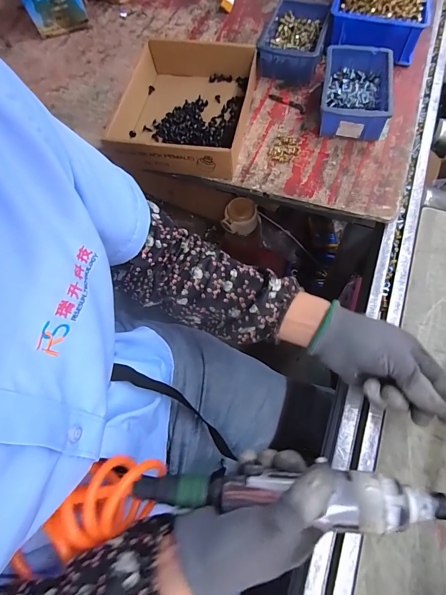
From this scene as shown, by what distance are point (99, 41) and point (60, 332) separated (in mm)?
603

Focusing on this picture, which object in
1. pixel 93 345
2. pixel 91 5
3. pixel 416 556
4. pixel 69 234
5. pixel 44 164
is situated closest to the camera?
pixel 44 164

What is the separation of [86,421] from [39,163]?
191 millimetres

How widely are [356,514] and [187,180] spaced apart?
2.546ft

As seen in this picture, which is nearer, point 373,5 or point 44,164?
point 44,164

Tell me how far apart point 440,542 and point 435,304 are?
23.4 centimetres

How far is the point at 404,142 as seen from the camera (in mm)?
440

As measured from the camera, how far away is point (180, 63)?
1.685 feet

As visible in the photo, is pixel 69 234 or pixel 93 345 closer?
pixel 69 234

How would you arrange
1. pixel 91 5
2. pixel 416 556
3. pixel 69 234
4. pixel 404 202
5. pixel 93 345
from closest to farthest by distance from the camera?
pixel 69 234, pixel 93 345, pixel 416 556, pixel 404 202, pixel 91 5

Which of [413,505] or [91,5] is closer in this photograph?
[413,505]

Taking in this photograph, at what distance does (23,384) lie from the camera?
0.229 metres

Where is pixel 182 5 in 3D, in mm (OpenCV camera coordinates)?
(-81, -584, 617)

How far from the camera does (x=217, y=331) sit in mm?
391

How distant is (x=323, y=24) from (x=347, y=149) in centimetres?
22.9

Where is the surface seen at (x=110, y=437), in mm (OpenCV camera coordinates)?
(-109, 134, 354)

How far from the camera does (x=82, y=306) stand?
0.264 meters

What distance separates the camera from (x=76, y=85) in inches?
22.07

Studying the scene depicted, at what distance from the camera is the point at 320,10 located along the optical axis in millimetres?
500

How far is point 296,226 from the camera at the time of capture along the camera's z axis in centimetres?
84.9

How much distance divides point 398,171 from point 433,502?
37.7 cm

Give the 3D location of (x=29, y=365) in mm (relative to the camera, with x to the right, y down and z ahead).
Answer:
(-125, 43, 235)

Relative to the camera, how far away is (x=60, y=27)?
0.593 metres
